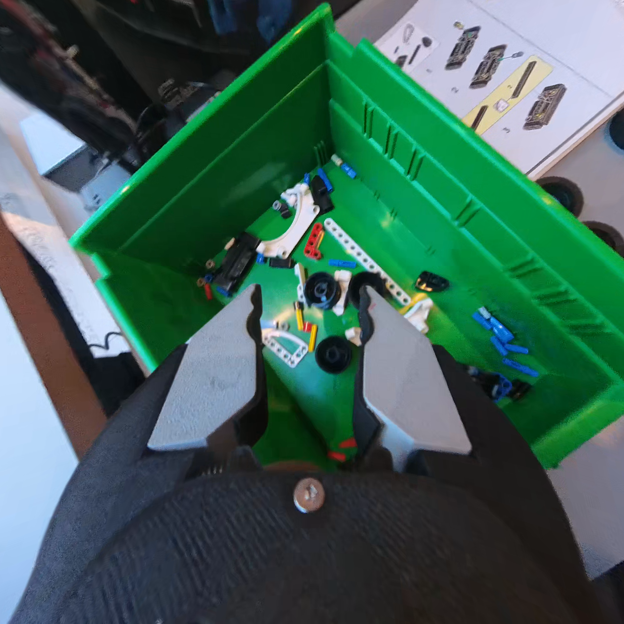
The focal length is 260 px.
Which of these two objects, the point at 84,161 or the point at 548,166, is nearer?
the point at 548,166

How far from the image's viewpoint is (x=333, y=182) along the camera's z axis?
247 millimetres

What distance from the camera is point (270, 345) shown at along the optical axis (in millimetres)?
237

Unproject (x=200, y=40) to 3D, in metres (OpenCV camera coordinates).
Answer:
(-0.093, -0.225, 0.216)

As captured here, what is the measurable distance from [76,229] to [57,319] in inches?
4.31

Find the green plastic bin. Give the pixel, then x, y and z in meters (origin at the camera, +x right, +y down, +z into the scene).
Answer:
(388, 141), at (0.053, -0.117, 0.180)

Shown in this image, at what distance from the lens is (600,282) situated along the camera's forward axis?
0.13m

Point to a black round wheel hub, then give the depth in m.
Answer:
(321, 290), 0.228 m

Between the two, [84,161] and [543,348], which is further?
[84,161]

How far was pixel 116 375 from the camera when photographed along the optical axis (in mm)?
285

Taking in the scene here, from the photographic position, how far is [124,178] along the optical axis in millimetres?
192

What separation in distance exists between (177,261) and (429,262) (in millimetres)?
221

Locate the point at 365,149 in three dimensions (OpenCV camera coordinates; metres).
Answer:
(0.042, -0.128, 0.206)

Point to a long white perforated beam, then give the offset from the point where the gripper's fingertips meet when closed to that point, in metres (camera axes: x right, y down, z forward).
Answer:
[363, 258], offset (0.045, -0.032, 0.076)

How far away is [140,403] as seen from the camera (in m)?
0.07

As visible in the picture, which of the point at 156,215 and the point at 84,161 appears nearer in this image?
the point at 156,215

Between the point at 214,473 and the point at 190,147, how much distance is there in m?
0.19

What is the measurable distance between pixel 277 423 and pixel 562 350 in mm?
200

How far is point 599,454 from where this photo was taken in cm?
19.5

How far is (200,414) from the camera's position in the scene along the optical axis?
0.224 ft
